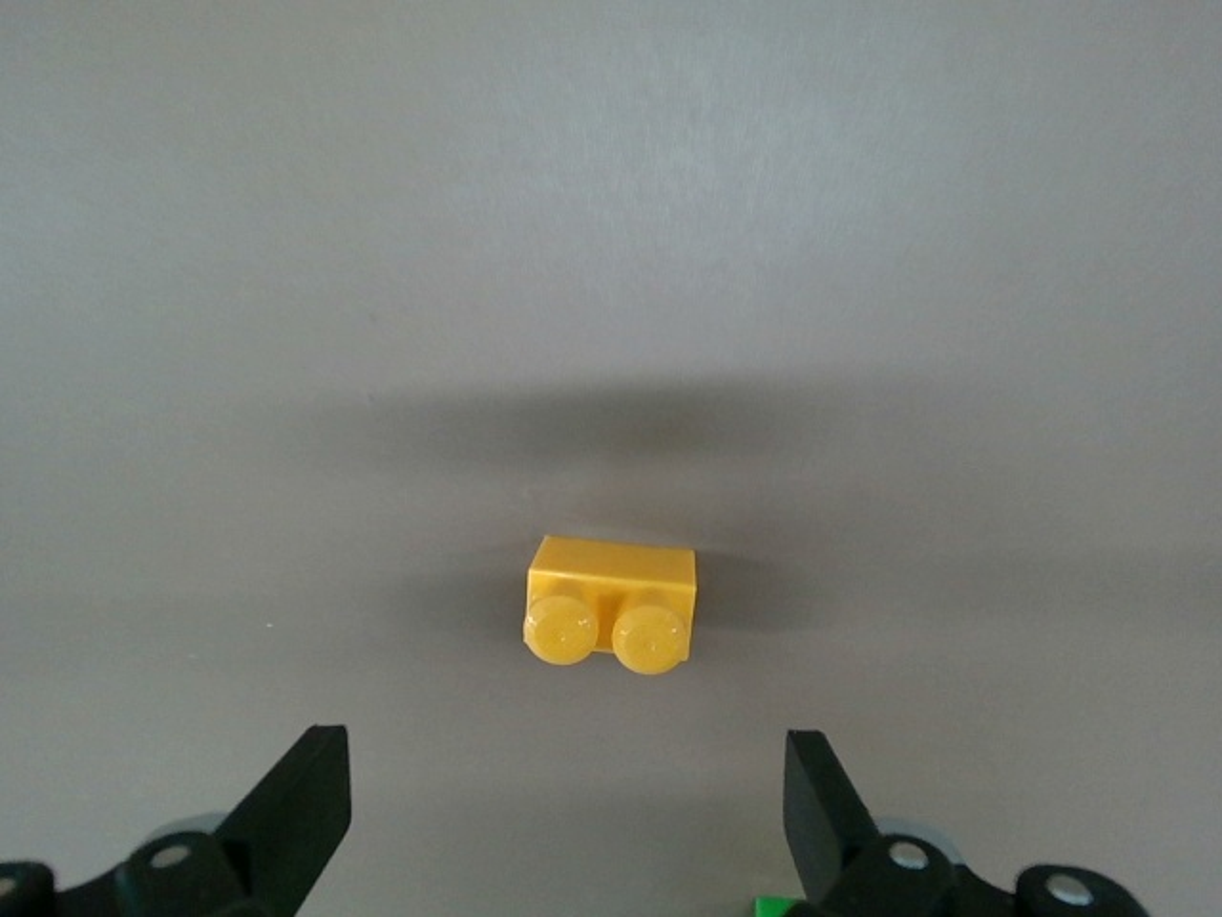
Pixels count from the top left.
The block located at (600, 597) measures 2.3 inches across.
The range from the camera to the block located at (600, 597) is 10.5 inches.
